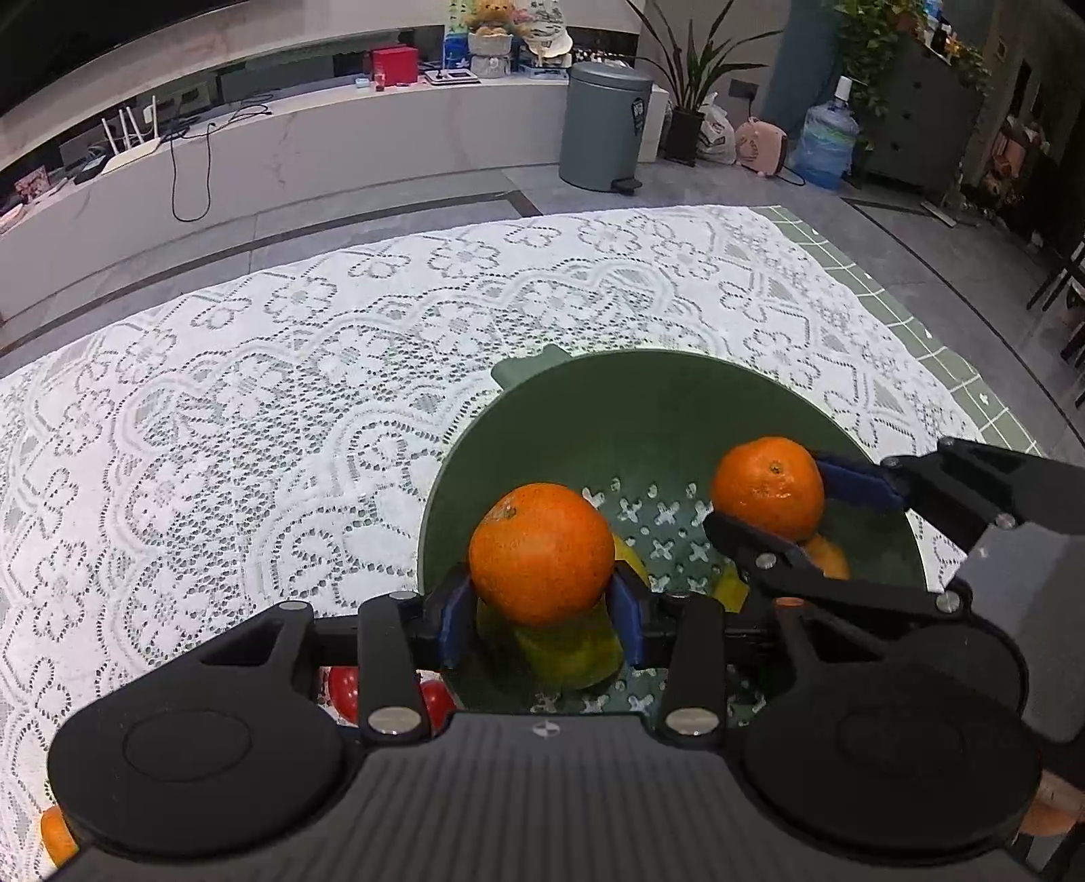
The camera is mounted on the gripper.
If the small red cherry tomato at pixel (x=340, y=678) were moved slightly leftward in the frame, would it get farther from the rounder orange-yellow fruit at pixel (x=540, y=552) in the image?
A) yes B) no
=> A
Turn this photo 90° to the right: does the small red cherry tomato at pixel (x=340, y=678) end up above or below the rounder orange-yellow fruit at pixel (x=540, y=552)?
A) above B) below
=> A
